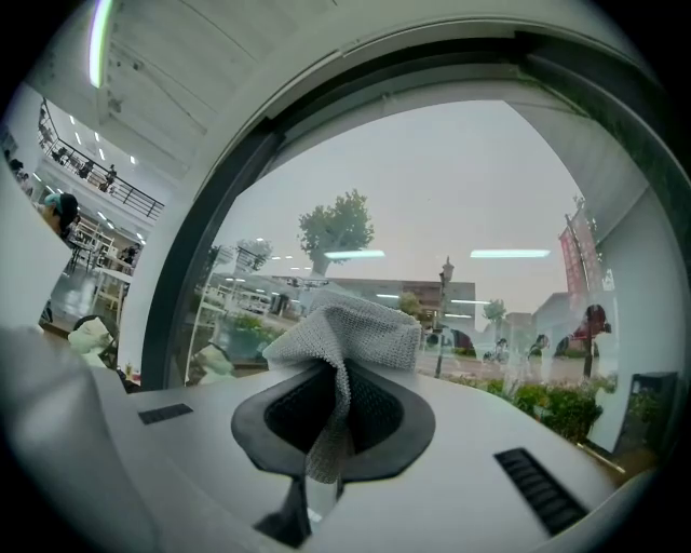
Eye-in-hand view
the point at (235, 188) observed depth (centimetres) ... 77.8
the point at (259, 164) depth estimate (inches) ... 34.6
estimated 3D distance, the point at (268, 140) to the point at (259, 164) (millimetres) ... 226
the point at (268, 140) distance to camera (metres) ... 0.895
